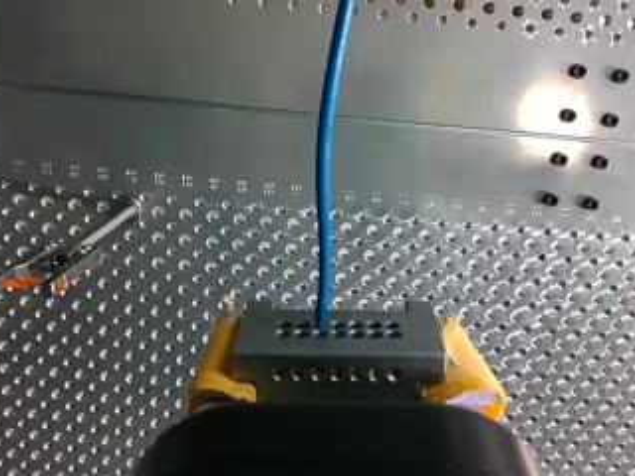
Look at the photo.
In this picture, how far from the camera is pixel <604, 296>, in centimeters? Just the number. 46.0
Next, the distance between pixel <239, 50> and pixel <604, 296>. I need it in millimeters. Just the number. 329
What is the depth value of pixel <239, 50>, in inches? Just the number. 16.3
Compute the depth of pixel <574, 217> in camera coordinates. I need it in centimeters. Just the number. 44.3
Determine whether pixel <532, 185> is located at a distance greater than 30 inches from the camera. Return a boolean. False
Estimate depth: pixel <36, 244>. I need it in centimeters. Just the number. 45.4
